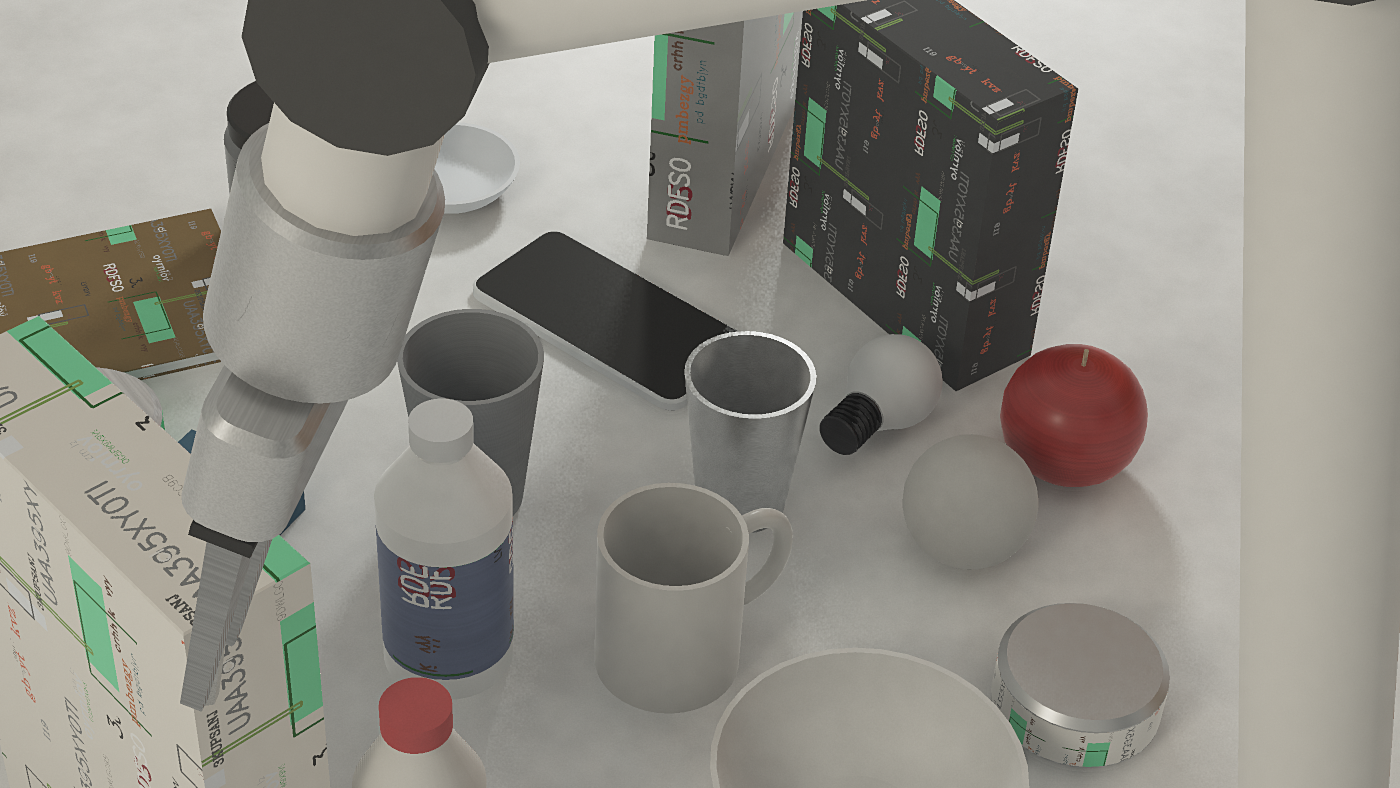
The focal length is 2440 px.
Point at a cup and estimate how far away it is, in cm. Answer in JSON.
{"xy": [747, 442], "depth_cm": 125.0}
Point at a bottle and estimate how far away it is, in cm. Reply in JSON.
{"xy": [445, 556], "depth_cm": 114.2}
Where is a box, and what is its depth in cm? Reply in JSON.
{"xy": [928, 175], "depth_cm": 134.1}
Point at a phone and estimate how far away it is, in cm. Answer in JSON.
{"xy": [601, 315], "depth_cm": 142.3}
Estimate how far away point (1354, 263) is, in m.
0.626
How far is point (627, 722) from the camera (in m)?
1.204
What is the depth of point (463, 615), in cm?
117.1
